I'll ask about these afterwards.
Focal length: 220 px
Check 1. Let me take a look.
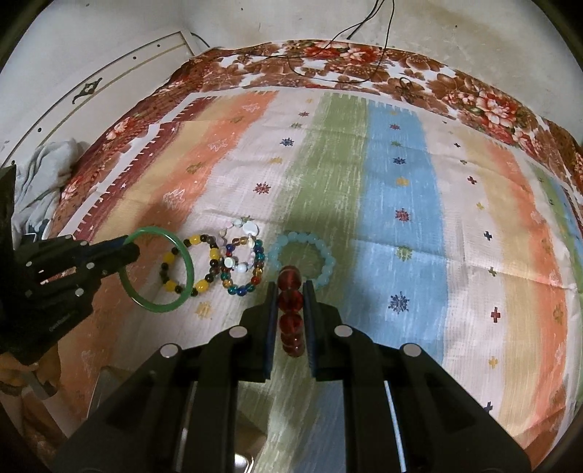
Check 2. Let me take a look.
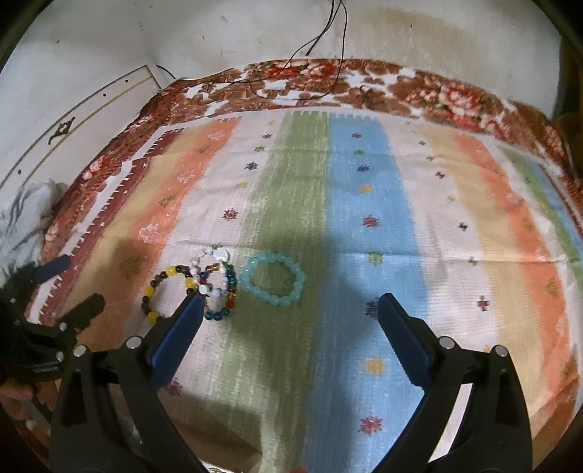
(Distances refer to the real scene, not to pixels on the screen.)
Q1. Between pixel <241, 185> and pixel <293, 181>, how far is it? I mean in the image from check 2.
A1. Straight line: 82 mm.

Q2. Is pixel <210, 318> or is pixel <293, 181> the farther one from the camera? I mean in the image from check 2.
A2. Pixel <293, 181> is the farther one.

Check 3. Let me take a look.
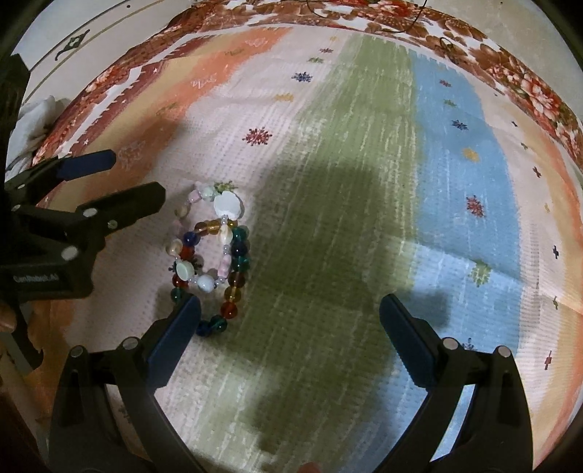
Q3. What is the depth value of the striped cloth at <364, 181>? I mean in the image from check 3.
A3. That's 149 mm.

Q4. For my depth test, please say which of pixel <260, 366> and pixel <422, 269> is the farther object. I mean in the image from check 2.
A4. Pixel <422, 269> is the more distant one.

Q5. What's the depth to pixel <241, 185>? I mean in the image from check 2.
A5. The camera is 346 mm from pixel <241, 185>.

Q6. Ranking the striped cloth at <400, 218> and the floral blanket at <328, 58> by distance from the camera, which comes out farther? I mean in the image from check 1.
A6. The floral blanket sits farther back.

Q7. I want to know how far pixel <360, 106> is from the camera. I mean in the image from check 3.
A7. It's 184 mm away.

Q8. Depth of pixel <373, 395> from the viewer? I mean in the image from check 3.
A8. Somewhere near 94 mm.

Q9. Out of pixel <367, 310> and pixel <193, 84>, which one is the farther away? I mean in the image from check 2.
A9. Pixel <193, 84>, I'd say.

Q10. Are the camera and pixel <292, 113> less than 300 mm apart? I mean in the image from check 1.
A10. no

